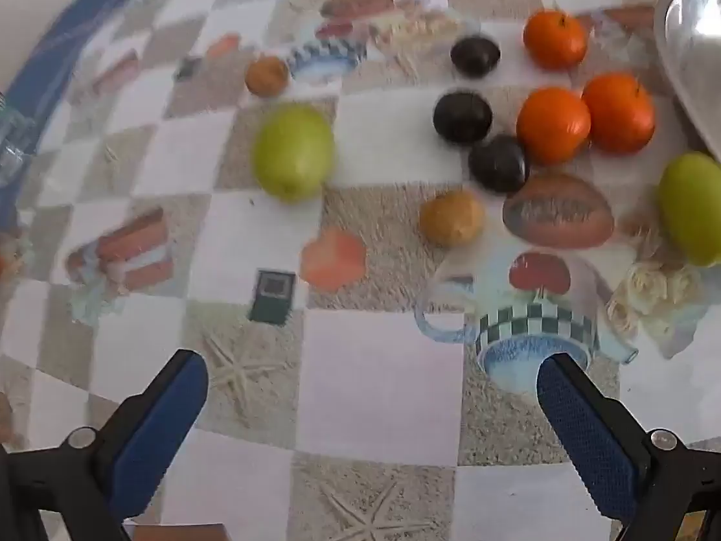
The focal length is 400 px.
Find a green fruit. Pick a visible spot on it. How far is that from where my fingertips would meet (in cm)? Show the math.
Where the fingertips would meet: at (368, 340), depth ~ 13.1 cm
Green fruit: at (291, 159), depth ~ 16.6 cm
Ahead = object depth - fingertip depth = 16.6 - 13.1 = 3.5 cm
Right of the fingertips ~ -3.3 cm
Down from the fingertips ~ -6.8 cm
Straight-line distance = sqrt(ahead**2 + right**2 + down**2) = sqrt(3.5**2 + (-3.3)**2 + (-6.8)**2) = 8.3 cm
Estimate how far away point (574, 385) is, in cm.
8.4
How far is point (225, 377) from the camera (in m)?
0.170
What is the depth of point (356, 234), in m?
0.182
